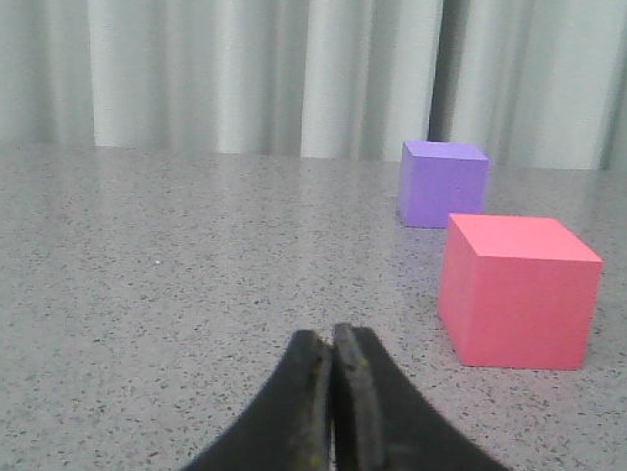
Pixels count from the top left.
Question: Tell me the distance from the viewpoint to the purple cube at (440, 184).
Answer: Maybe 0.482m.

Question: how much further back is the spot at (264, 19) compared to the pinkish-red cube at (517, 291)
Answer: Something like 0.385m.

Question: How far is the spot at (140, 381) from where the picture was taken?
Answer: That's 0.279m.

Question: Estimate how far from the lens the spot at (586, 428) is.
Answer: Depth: 0.262m.

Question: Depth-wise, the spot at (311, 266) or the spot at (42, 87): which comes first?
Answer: the spot at (311, 266)

